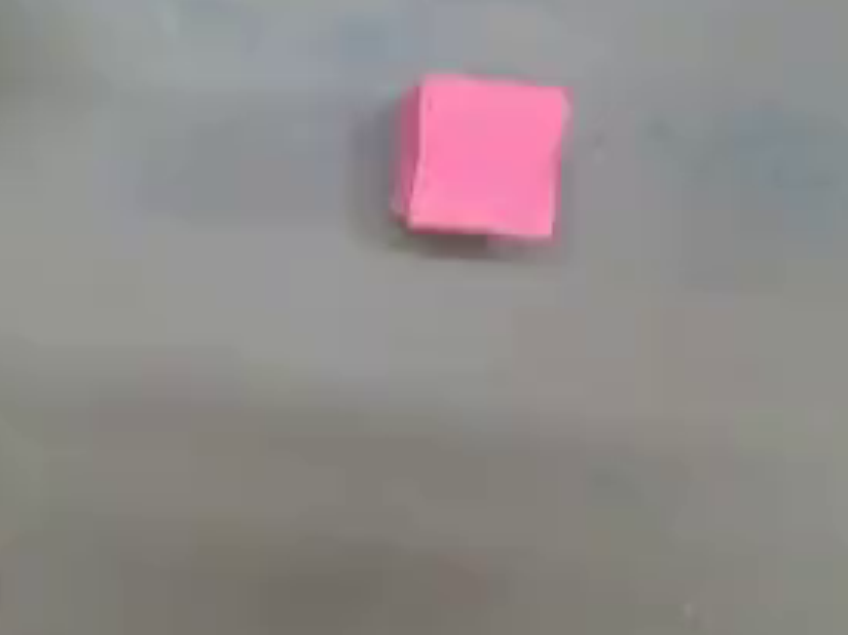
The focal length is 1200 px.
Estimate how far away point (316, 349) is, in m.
0.620
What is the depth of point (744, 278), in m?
0.624
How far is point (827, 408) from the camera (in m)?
0.635
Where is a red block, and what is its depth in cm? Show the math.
Position in the image: (479, 137)
Edge pixels: (473, 233), (489, 77)
Size in the image = sqrt((489 - 473)^2 + (233 - 77)^2) = 157 px
Real size: about 6.4 cm
Distance from the camera = focal length * real size / size in the image = 1200 * 6.4 / 157 = 48.9 cm
